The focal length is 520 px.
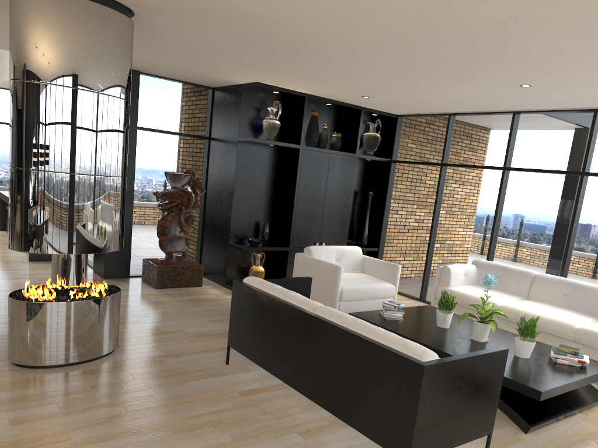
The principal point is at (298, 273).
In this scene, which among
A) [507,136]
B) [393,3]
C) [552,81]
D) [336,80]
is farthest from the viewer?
[507,136]

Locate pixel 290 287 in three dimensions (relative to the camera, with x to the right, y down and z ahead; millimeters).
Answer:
(-76, 130, 4603)

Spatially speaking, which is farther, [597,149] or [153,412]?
[597,149]

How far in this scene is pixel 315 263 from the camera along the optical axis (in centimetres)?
585

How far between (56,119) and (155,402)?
2081mm

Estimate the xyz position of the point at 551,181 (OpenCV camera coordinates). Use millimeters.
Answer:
(3027, -1107, 6179)

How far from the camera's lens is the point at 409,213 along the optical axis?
7.93 m

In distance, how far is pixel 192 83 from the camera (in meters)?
7.13

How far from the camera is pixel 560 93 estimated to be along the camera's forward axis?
5.10 m

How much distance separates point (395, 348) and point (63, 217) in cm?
253

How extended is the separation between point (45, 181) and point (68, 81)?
2.31 ft

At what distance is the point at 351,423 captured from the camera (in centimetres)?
318

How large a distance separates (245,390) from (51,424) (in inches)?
53.5

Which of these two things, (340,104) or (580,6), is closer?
(580,6)

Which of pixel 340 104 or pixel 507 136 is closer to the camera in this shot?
pixel 507 136

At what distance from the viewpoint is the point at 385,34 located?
3.78 m

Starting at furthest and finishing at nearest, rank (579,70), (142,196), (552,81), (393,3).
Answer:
(142,196), (552,81), (579,70), (393,3)

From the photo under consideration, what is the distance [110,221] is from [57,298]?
70 cm

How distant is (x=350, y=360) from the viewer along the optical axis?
317cm

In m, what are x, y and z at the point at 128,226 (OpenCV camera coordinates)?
(-2.31, -0.63, 6.96)

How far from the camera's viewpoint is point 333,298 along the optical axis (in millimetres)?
5622

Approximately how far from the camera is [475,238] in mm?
7022

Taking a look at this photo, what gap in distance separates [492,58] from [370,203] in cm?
418
